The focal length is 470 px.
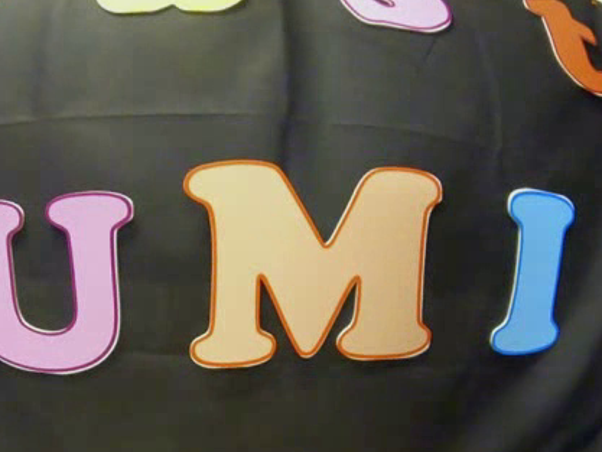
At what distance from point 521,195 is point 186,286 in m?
0.51

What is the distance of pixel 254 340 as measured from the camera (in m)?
0.58

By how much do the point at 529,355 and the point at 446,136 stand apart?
0.39 meters

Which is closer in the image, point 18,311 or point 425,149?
point 18,311

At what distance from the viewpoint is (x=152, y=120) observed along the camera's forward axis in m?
0.57

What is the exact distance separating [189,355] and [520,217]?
52.8 centimetres

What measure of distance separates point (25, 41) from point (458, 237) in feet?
2.23

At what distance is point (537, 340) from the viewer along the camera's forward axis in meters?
0.64

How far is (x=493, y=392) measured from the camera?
66.0 cm

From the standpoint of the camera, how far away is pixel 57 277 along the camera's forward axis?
21.30 inches

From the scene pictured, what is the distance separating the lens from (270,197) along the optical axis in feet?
1.90

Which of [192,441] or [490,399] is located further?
[490,399]

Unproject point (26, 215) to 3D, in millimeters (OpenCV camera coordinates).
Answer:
(-353, -33, 535)

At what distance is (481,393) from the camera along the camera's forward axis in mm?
656

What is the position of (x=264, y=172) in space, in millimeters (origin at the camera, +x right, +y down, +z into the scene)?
(-42, -76, 580)

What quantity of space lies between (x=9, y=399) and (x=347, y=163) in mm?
610

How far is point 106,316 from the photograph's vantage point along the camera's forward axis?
549 millimetres

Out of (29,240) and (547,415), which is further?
(547,415)

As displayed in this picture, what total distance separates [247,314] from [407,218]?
25.7cm

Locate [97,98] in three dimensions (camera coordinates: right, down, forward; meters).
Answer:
(-0.249, -0.208, 0.559)

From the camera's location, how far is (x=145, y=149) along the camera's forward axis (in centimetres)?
56.5
